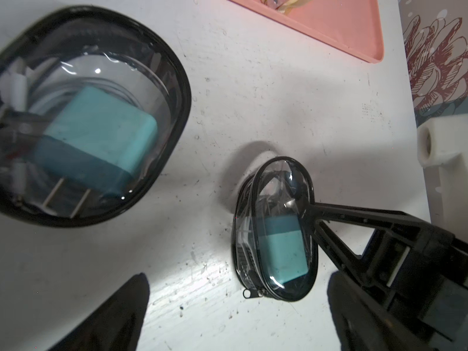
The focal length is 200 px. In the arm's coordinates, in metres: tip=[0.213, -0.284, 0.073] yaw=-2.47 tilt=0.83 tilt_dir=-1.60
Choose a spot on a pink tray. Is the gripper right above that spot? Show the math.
Pink tray: pixel (343, 23)
Going straight down, the gripper lands at: (189, 254)
Gap right in the picture ≈ 0.228 m
Gap up in the picture ≈ 0.285 m
Picture right, in the arm's axes = (cos(yaw), sin(yaw)) = (cos(-2.47), sin(-2.47)) = (-0.783, -0.622)
Picture up, in the arm's axes = (-sin(yaw), cos(yaw)) = (0.622, -0.783)
Move = gap right × picture right + gap up × picture up = 0.228 × (-0.783, -0.622) + 0.285 × (0.622, -0.783) = (-0.001, -0.365) m
Target = tip + move = (0.213, -0.284) + (-0.001, -0.365) = (0.212, -0.649) m
Distance to move = √((-0.001)² + (-0.365)²) = 0.365 m
Lined up (within 0.02 m)? 0.365 ≥ 0.02, so no
